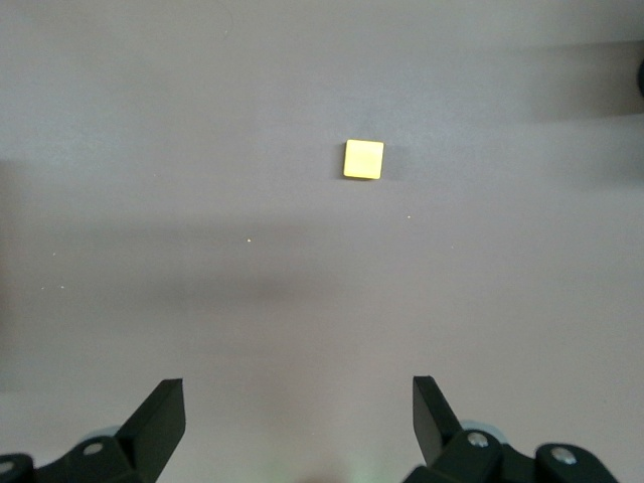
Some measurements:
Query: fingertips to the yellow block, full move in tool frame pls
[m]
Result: Right: 0.069 m, then up: 0.131 m, then forward: 0.404 m.
